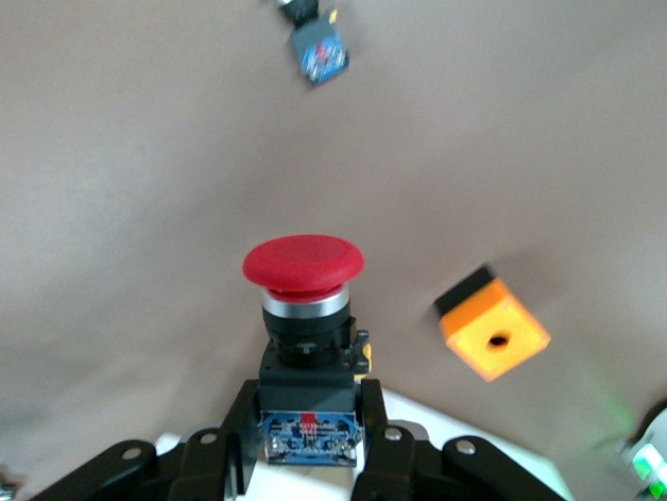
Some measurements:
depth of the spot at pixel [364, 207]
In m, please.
0.400
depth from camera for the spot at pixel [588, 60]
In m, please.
0.337
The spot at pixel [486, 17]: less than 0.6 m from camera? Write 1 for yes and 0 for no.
1
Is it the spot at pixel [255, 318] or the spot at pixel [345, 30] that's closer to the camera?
spot at pixel [345, 30]
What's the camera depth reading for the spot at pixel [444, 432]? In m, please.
0.526
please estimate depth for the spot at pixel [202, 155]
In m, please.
0.374
